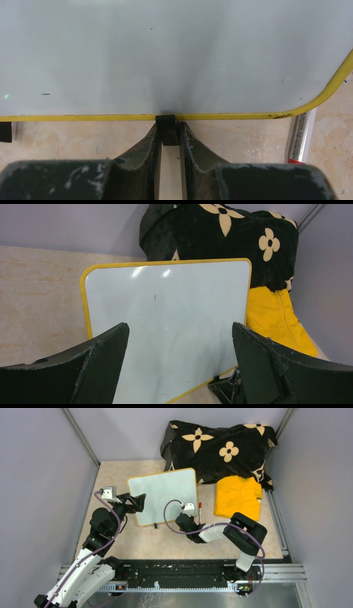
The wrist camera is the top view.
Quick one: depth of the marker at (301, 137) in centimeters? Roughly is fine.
13 cm

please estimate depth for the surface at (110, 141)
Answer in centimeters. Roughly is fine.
16 cm

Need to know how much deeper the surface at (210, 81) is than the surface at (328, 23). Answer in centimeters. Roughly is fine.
3 cm

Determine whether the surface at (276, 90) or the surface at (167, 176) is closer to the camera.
The surface at (276, 90)

